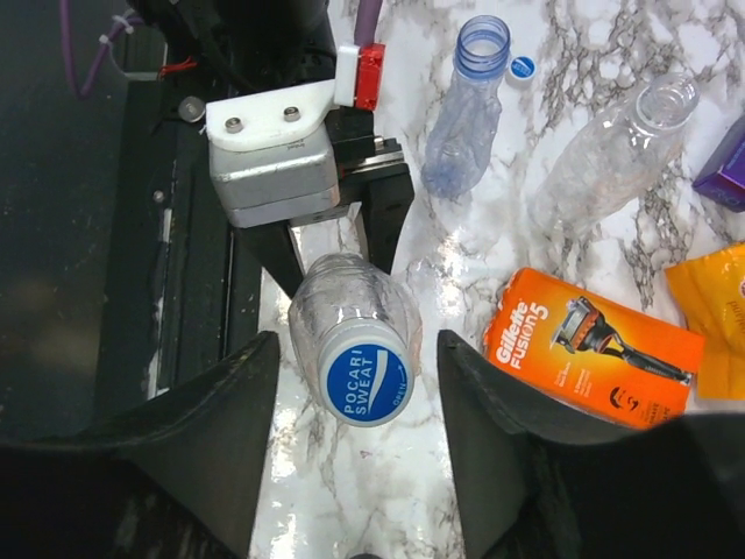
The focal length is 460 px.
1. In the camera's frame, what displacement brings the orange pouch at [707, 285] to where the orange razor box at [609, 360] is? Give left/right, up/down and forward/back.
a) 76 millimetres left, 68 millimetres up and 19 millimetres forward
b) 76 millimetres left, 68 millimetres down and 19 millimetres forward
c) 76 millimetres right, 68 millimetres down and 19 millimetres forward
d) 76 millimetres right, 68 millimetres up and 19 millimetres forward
b)
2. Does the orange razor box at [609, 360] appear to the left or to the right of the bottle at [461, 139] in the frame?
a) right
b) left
a)
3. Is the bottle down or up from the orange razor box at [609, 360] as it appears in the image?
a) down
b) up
b)
